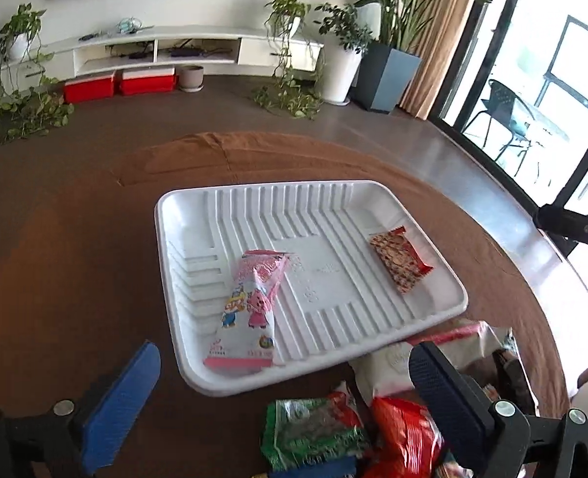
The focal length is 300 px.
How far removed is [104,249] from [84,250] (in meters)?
0.024

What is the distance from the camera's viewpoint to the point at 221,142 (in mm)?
446

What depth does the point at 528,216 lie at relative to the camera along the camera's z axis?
182.2 cm

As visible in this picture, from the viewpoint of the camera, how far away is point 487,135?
6.935ft

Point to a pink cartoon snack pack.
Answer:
[252,308]

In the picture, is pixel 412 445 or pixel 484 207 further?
pixel 484 207

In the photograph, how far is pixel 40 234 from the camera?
25.9cm

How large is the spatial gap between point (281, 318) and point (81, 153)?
139.0 cm

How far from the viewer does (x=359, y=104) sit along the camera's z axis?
219.4cm

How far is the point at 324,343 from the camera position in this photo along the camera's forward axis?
0.822ft

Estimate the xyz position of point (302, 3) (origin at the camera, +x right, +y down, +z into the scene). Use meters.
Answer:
(0.069, -1.635, 1.628)

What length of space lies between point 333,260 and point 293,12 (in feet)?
5.969

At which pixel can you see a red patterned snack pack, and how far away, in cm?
(399, 262), 31.8 cm

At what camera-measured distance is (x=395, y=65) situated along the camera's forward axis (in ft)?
6.128

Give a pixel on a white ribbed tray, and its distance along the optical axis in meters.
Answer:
(343,217), 0.378 meters

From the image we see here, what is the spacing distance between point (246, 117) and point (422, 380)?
1.711m

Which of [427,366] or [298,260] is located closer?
[427,366]

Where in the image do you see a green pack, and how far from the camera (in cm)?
[313, 433], 17.6 cm

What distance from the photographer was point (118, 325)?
8.74 inches

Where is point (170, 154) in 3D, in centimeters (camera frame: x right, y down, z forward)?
(-17.7, -12.3, 40.1)

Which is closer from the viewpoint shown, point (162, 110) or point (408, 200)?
point (408, 200)
